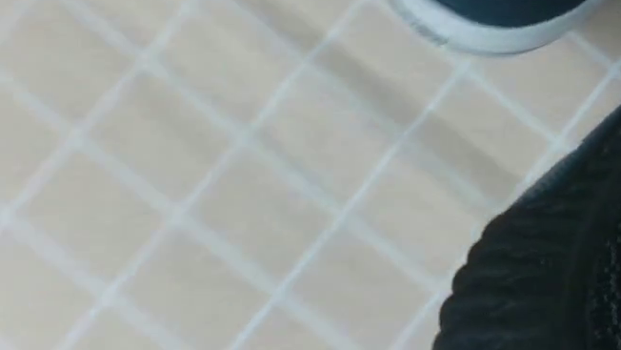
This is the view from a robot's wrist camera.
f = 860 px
Determine the distance from the spot at pixel [421, 297] to the spot at pixel [30, 264]. Report lengths in millimeters.
Roughly 144 mm.
I want to know how far the spot at pixel [286, 142] is from the camera. Report lengths in millimeters.
335 mm or so.
Find the depth of the spot at pixel [317, 257]. Report lengths in millimeters.
The depth is 327 mm.
What's the distance to the spot at pixel [30, 264] from the camera position in millimeters?
About 333 mm.
Please estimate how far the spot at pixel [108, 143] lies from the spot at pixel [317, 257]. Report lengths in millimeters.
It's about 89 mm.
Estimate the camera's range to the spot at pixel [108, 143]. Report lengths in millimeters.
Its depth is about 339 mm.
What distance separates the spot at pixel [286, 142] from the spot at pixel [38, 236] in millimeters?
~97 mm
The spot at pixel [421, 297] is less than 510 mm from camera, true? Return a boolean.
true
